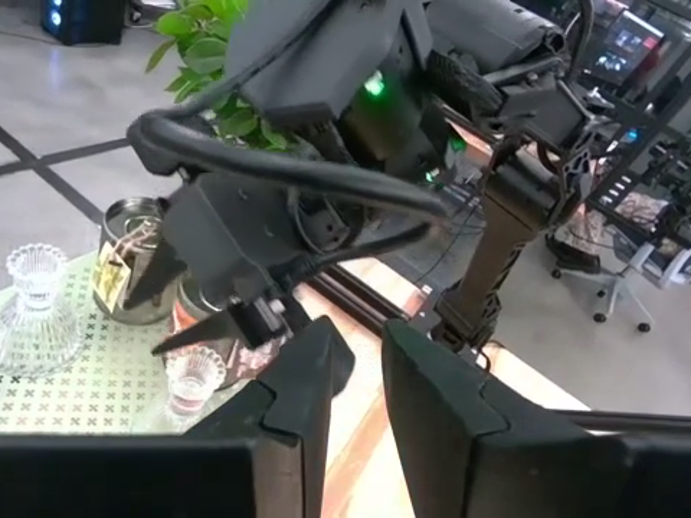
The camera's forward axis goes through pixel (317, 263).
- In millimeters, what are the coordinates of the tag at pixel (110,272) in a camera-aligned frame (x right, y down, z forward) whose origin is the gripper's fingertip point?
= (-177, -11, 265)
